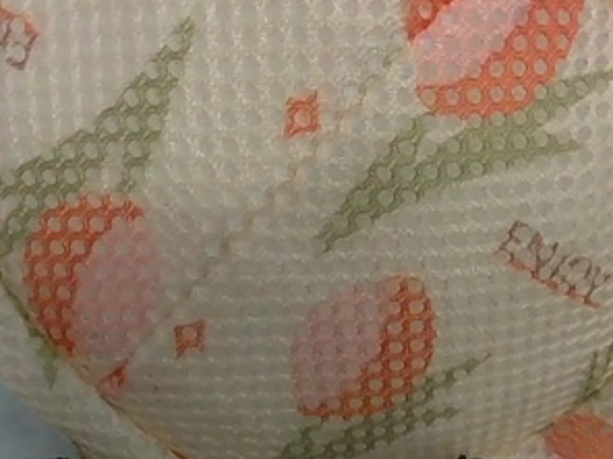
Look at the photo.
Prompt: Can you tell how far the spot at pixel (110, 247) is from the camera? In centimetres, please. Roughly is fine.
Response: ~12 centimetres.

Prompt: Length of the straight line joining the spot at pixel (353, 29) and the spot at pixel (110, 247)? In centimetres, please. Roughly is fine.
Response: ~5 centimetres.

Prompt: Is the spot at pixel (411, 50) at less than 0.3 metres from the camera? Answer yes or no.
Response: Yes.

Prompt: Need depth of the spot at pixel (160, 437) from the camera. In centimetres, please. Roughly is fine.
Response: ~13 centimetres.

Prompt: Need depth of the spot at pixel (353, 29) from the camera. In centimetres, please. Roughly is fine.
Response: ~11 centimetres.

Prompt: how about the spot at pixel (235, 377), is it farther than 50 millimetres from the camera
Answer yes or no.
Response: Yes.

